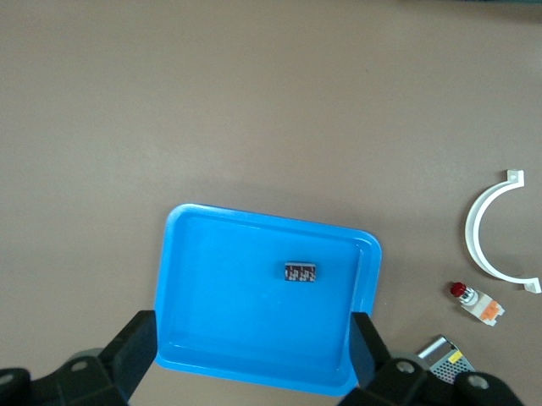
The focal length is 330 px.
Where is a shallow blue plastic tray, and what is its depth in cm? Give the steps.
Location: (234, 321)
Endpoints: (251, 381), (277, 217)
Apparent size = √((277 − 251)² + (381 − 217)²) = 166 px
Actual size ≈ 26.5 cm
Depth = focal length × actual size / apparent size = 330 × 26.5 / 166 = 52.7 cm
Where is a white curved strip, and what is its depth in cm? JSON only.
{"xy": [517, 181], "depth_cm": 50.8}
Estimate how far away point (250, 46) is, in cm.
52.1
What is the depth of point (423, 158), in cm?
52.8
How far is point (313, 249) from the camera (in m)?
0.531
